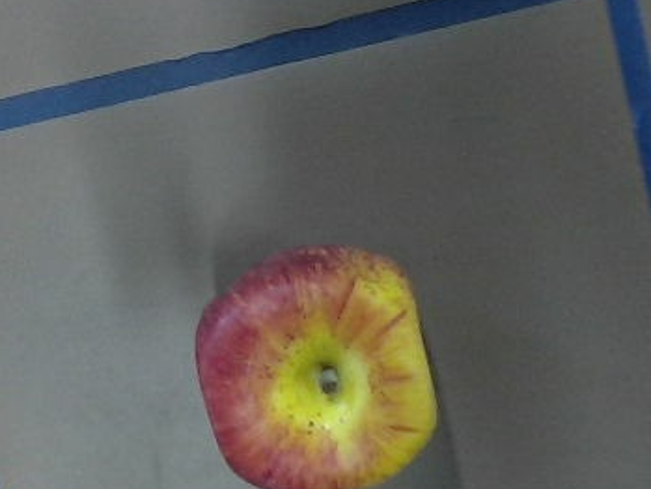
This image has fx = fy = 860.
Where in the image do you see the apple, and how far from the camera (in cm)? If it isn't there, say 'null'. x=319, y=372, 23.1 cm
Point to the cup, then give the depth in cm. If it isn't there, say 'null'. null
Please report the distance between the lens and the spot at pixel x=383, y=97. 27.8 cm
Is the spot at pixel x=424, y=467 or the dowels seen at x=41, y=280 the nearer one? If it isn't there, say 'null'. null
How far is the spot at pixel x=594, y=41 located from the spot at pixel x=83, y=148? 16.7 cm
